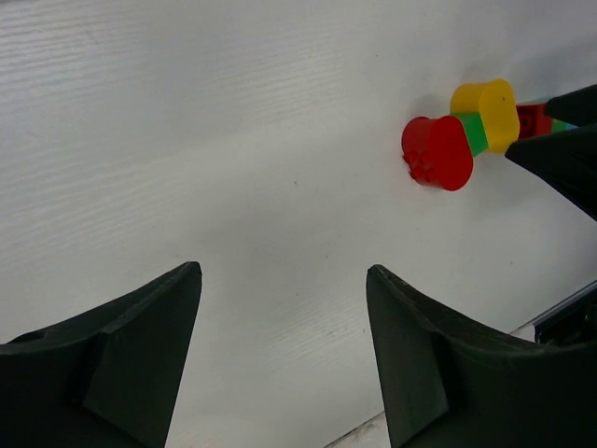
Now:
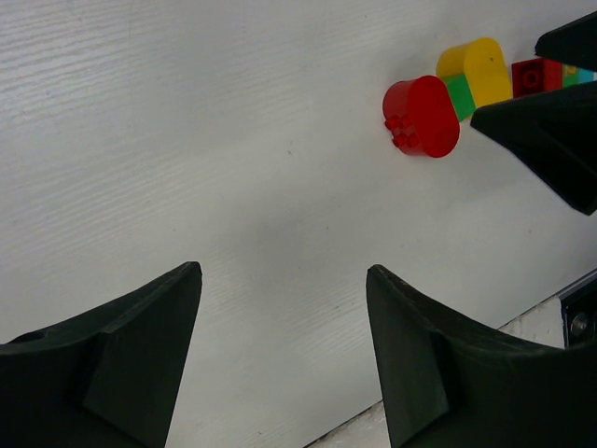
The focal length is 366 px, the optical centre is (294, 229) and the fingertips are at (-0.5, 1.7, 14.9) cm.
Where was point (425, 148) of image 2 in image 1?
[442, 182]
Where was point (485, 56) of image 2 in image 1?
[498, 96]
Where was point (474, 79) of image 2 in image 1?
[487, 117]
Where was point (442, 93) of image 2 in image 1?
[459, 131]
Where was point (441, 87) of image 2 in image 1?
[459, 125]
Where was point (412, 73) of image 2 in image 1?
[427, 108]
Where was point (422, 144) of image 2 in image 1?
[439, 178]
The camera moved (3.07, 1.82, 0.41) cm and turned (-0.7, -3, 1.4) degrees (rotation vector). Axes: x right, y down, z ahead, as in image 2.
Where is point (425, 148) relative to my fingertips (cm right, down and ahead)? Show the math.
Same point in image 1: (442, 182)
Lens distortion: small
With the camera's turn undone = (442, 182) rotated by (0.7, 3, -1.4) degrees = (464, 172)
Shift in x = 464 − 425 = 39 px
Pixels from centre = 464 − 294 = 170 px
Depth = (focal length × move right − pixels from centre × move ahead) / shift = (366 × 3.07 − 170 × 0.41) / 39 = (1123.62 − 69.7) / 39 = 1053.92 / 39 = 27.0 cm
Right of the camera = (x − centre x) × depth / focal length = (425 − 294) × 27.0 / 366 = 9.7 cm
Down from the camera = (y − centre y) × depth / focal length = (148 − 229) × 27.0 / 366 = -6.0 cm
From the fingertips = (right, down, depth) − fingertips = (9.7, -6.0, 27.0) − (-0.5, 1.7, 14.9) = (10.2, -7.7, 12.1) cm
Between the fingers? no
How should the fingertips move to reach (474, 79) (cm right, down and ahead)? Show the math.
Same point in image 1: (487, 117)
Lens distortion: small
With the camera's turn undone = (487, 117) rotated by (0.7, 3, -1.4) degrees = (510, 104)
Shift in x = 510 − 474 = 36 px
Pixels from centre = 510 − 294 = 216 px
Depth = (focal length × move right − pixels from centre × move ahead) / shift = (366 × 3.07 − 216 × 0.41) / 36 = (1123.62 − 88.56) / 36 = 1035.06 / 36 = 28.8 cm
Right of the camera ≈ 14.3 cm
Down from the camera ≈ -12.0 cm
From the fingertips = (right, down, depth) − fingertips = (14.3, -12.0, 28.8) − (-0.5, 1.7, 14.9) = (14.8, -13.7, 13.9) cm
Between the fingers? no
